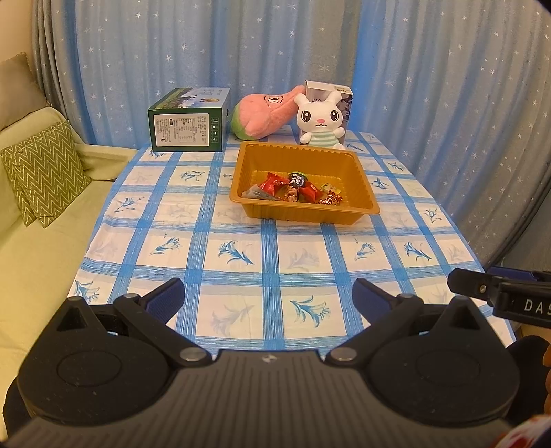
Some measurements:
(1) Which is closer to the camera if you compare point (177,241) and point (104,118)?
Solution: Point (177,241).
(2) which one is more distant point (99,266) or point (414,52)
Solution: Point (414,52).
(3) Please report the distance between the lens and point (100,128). Roughly is fine.
Solution: Around 111 cm.
(4) Could you estimate how far point (465,220) is from the camera? Roughly is fine.
Solution: Around 109 cm.
(5) How far from the camera would you say point (340,3) is? Roughly is fine.
Solution: Around 58 cm.
(6) What is the Euclidean distance between point (414,52) and point (177,241)? Roughly is fine.
Solution: Around 94 cm.
